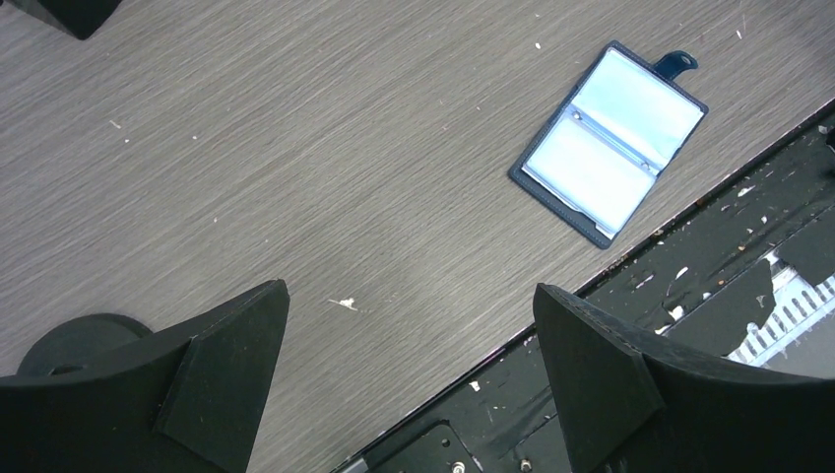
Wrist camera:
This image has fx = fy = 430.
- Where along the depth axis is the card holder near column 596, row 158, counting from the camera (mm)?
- Around 352 mm
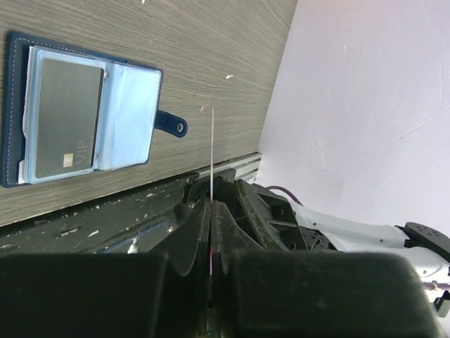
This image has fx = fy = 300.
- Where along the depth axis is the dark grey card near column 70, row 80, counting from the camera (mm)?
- Around 220 mm
